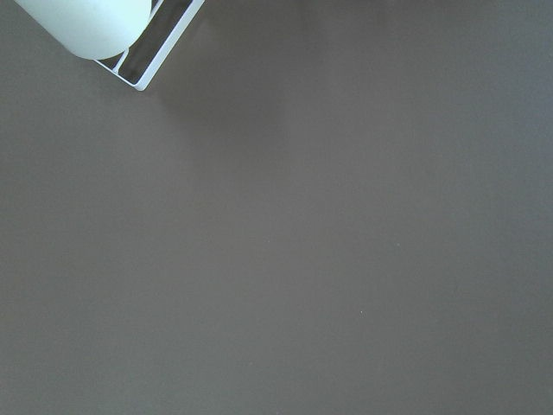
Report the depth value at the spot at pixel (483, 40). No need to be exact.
around 34 cm
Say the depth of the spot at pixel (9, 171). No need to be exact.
around 37 cm
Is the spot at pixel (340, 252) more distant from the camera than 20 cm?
yes
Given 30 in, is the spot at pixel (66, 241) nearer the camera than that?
yes
